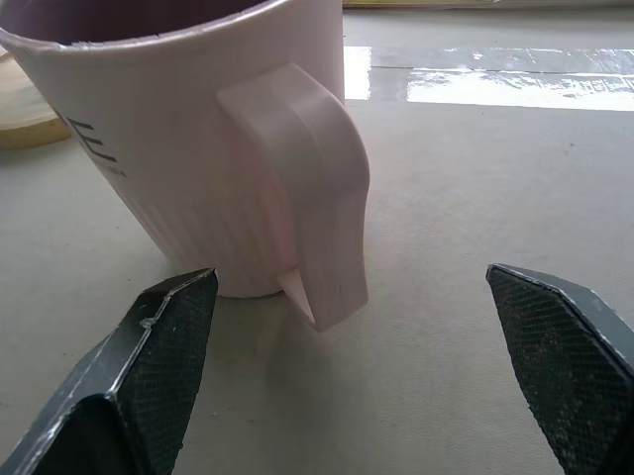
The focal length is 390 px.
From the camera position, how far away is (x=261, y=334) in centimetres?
13.1

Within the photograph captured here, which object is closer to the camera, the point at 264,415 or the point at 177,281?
the point at 177,281

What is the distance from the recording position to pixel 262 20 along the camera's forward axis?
6.9 centimetres

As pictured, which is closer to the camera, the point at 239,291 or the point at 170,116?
the point at 170,116

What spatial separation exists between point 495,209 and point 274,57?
11.5 cm

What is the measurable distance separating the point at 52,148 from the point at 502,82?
0.803 feet

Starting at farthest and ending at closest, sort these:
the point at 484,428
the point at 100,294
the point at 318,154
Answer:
the point at 100,294 → the point at 484,428 → the point at 318,154

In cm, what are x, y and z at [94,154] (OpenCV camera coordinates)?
(-5.0, -1.9, 9.0)

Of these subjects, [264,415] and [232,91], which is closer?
[232,91]

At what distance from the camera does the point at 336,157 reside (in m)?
0.074

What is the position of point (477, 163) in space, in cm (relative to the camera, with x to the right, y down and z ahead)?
(7.2, -3.2, 16.9)

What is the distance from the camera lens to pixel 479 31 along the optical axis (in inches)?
9.55

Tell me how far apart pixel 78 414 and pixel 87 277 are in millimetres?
116

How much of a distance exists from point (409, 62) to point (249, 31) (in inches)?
7.25

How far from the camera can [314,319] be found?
105mm

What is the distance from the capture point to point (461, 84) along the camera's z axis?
0.208m

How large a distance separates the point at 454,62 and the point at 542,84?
0.159 feet

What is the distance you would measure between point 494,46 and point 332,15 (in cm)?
19.3

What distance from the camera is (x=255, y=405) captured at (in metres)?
0.117

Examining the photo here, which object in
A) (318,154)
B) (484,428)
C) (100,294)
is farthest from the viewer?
(100,294)

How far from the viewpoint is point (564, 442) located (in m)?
0.070

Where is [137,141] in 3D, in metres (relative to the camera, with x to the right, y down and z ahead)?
(-0.036, -0.020, 0.080)

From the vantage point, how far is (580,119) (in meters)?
0.183
